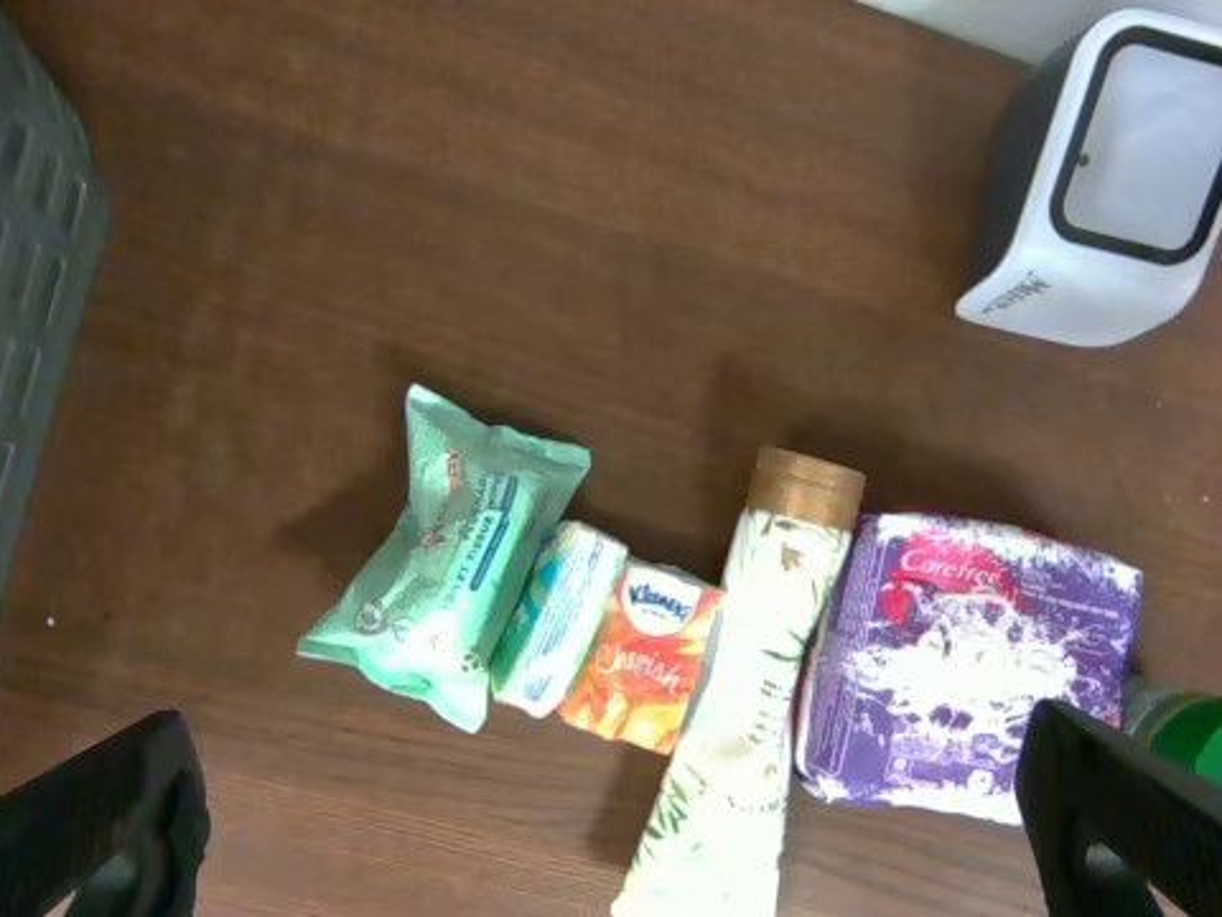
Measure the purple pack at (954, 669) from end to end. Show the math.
Physical span ≈ 12.9 cm
Opposite edges: (817, 646), (1118, 697)
Span in pixels = √((1118 − 817)² + (697 − 646)²) = 305 px
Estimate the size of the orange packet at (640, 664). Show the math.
Physical span ≈ 7.4 cm
Opposite edges: (613, 737), (677, 571)
Span in pixels = √((677 − 613)² + (737 − 571)²) = 178 px
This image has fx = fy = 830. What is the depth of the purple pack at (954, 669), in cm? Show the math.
Distance = focal length × physical span / span in pixels = 830 × 12.9 / 305 = 35.1 cm
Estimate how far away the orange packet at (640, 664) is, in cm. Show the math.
Distance = focal length × physical span / span in pixels = 830 × 7.4 / 178 = 34.5 cm
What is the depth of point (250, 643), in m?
0.35
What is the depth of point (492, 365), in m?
0.38
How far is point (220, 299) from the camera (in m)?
0.36
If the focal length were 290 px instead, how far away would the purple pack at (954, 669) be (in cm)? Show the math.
Distance = focal length × physical span / span in pixels = 290 × 12.9 / 305 = 12.3 cm
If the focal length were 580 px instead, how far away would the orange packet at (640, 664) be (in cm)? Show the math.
Distance = focal length × physical span / span in pixels = 580 × 7.4 / 178 = 24.1 cm
